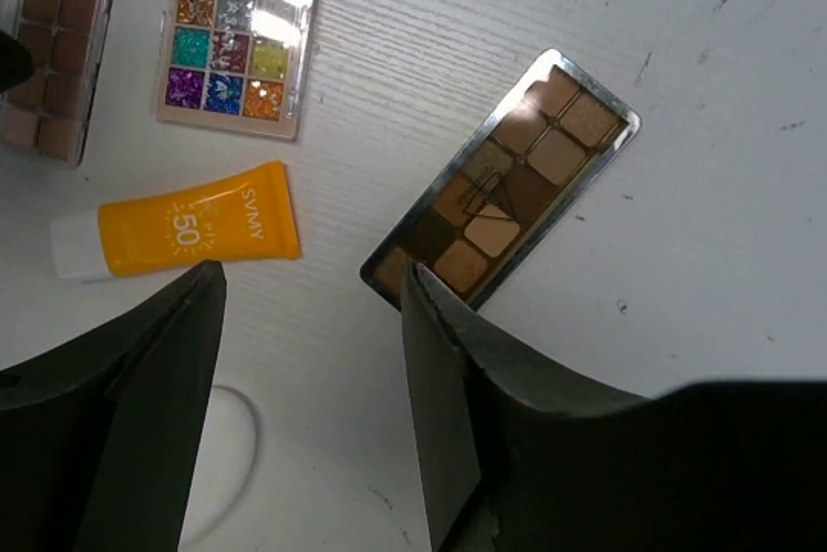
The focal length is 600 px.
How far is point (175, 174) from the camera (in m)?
0.29
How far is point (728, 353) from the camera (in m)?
0.26
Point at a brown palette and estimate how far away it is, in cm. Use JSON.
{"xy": [556, 129], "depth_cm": 25.7}
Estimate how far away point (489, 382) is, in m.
0.08
